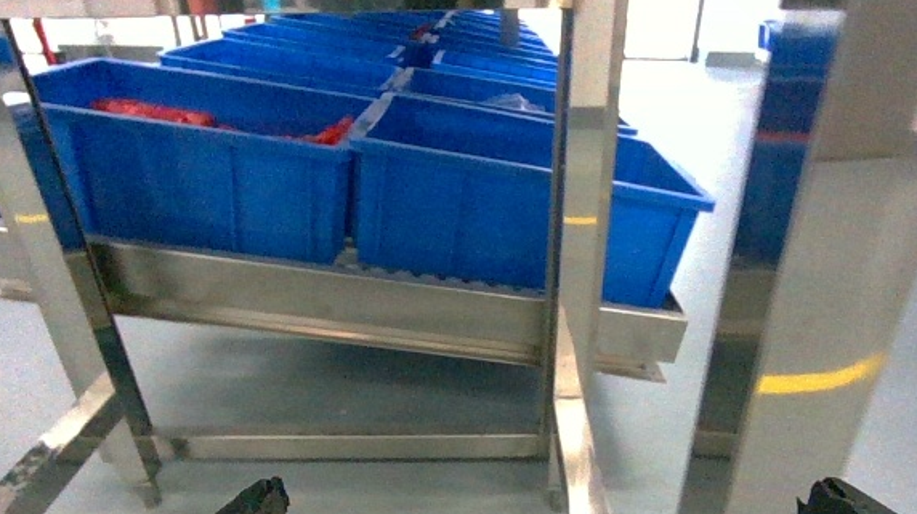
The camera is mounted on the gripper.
Where is the polished steel post at pixel [807, 330] left-right relative to the gripper fingers, and how far?
Answer: 0.078 metres to the right.
Robot, how far forward along the approach axis is the polished steel post at pixel [807, 330] from your fingertips?
Answer: 0.078 metres.
